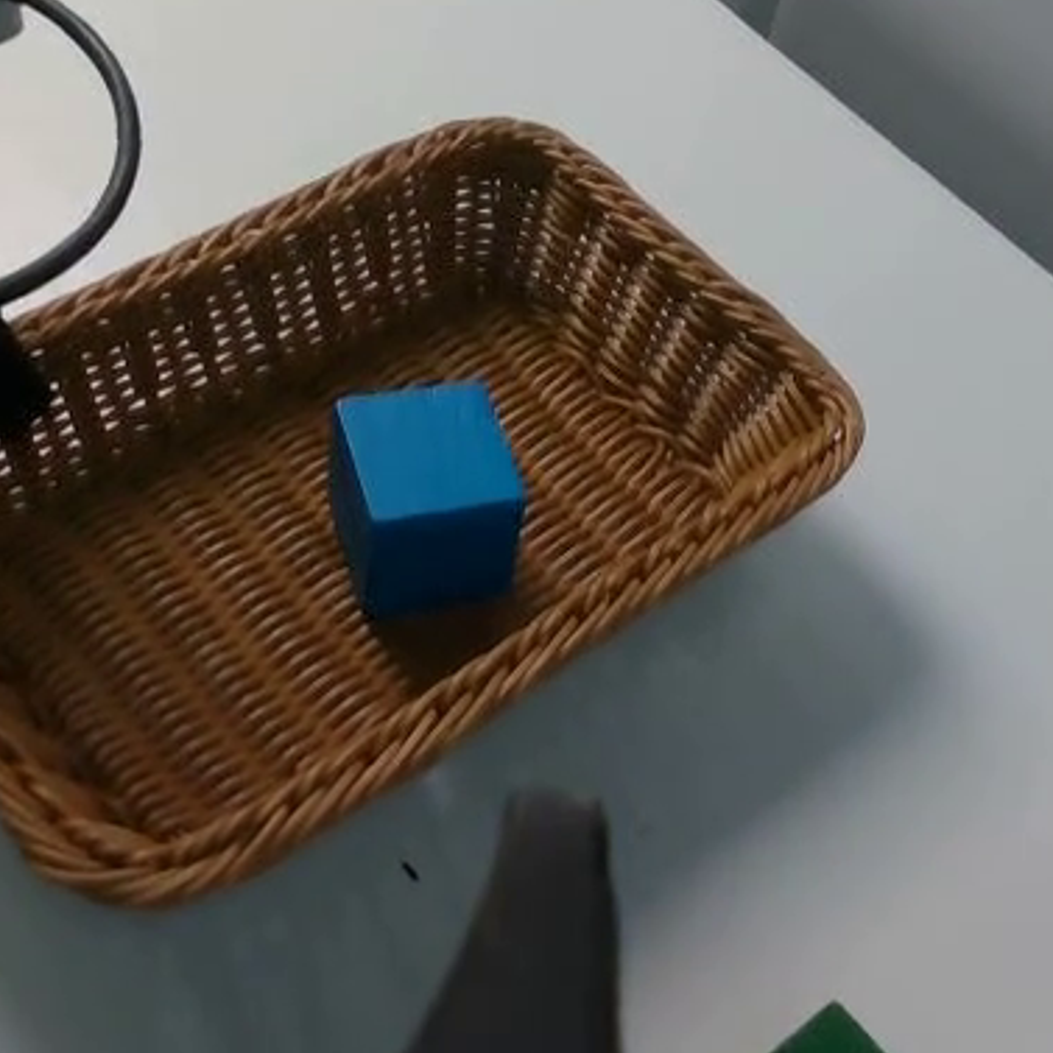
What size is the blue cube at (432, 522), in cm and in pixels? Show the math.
True span ≈ 7.4 cm
Edges: (412, 385), (445, 609)
Span in the image = √((445 - 412)² + (609 - 385)²) = 226 px
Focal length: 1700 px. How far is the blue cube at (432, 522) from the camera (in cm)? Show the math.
Depth = focal length · true span / span in the image = 1700 · 7.4 / 226 = 55.7 cm
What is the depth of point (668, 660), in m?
0.562
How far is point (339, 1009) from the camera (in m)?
0.477
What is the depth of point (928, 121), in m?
0.787
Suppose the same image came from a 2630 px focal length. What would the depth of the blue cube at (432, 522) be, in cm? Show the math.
Depth = focal length · true span / span in the image = 2630 · 7.4 / 226 = 86.1 cm
